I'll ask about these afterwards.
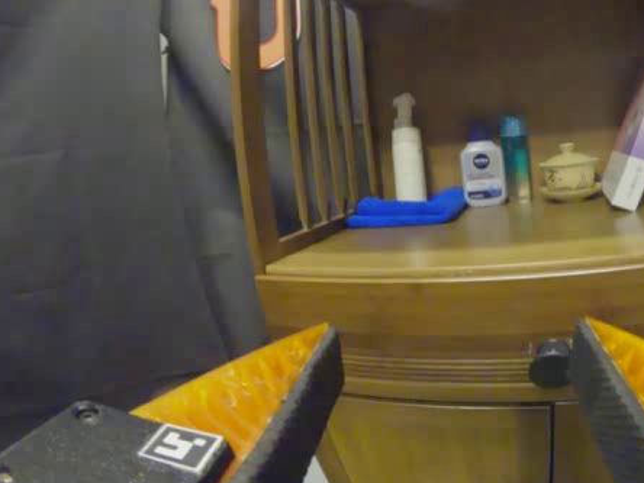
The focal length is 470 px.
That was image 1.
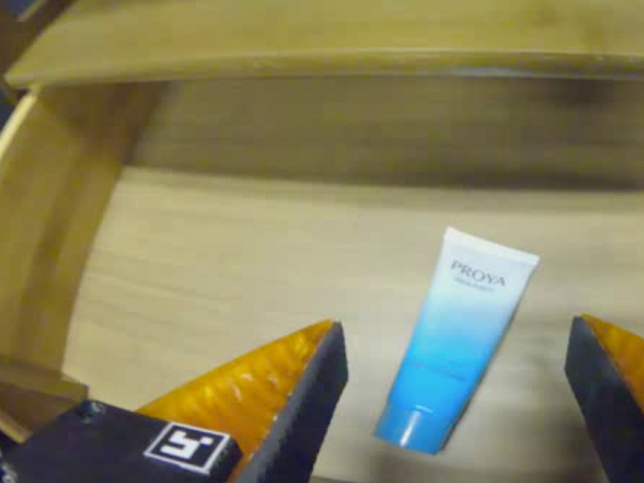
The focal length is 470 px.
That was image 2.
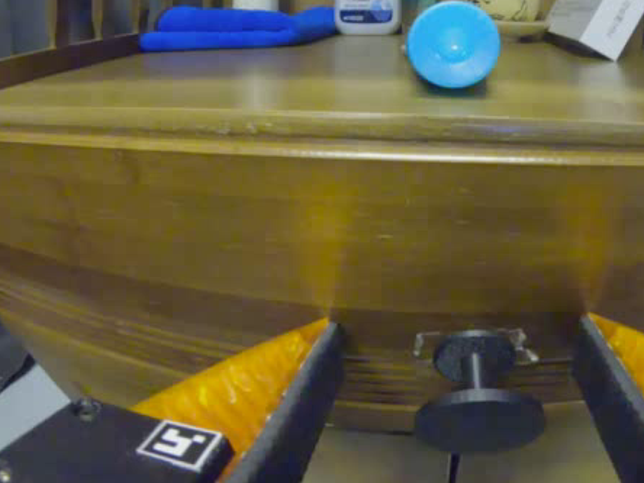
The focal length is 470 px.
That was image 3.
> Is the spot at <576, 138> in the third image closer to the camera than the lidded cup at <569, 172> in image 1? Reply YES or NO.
YES
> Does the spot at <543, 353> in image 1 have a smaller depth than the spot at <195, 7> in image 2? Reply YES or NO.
NO
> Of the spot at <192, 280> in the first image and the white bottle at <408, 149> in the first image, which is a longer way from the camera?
the spot at <192, 280> in the first image
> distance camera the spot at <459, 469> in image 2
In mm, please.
roughly 185 millimetres
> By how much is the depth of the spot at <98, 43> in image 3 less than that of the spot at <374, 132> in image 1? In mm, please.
419 millimetres
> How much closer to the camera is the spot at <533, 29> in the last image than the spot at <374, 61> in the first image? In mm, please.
364 millimetres
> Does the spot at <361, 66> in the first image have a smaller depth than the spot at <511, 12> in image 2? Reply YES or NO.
NO
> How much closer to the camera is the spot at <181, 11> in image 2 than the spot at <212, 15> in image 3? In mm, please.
144 millimetres
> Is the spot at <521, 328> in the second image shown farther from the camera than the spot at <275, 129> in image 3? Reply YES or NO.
YES
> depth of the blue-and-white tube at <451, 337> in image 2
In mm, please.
roughly 192 millimetres
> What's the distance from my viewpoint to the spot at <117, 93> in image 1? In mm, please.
roughly 1056 millimetres
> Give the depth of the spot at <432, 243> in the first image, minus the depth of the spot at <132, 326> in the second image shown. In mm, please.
201 millimetres
